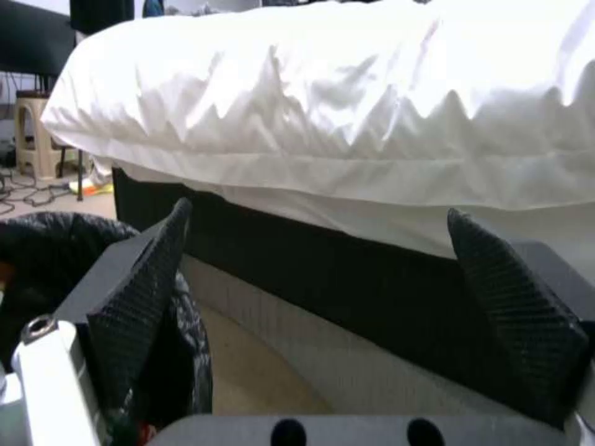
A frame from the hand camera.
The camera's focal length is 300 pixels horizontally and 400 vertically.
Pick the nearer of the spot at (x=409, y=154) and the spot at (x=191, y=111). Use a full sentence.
Measured from the camera, the closer of the spot at (x=409, y=154) and the spot at (x=191, y=111) is the spot at (x=409, y=154).
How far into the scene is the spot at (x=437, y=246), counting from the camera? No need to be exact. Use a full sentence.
Measured from the camera, the spot at (x=437, y=246) is 0.34 m away.
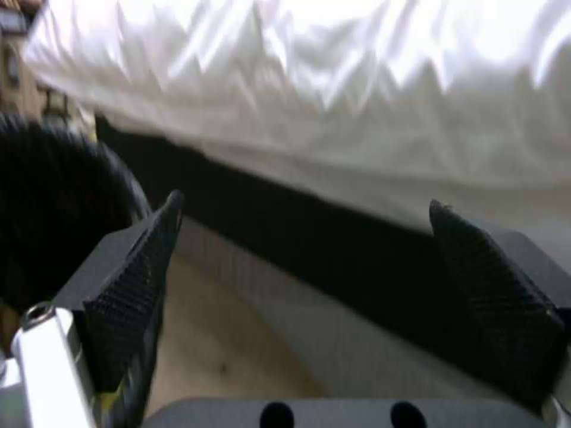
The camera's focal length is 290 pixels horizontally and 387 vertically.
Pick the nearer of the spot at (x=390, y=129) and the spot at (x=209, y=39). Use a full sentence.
Measured from the camera, the closer of the spot at (x=390, y=129) and the spot at (x=209, y=39) is the spot at (x=390, y=129).
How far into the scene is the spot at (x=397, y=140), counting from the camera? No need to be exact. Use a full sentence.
Measured from the camera, the spot at (x=397, y=140) is 0.29 m away.
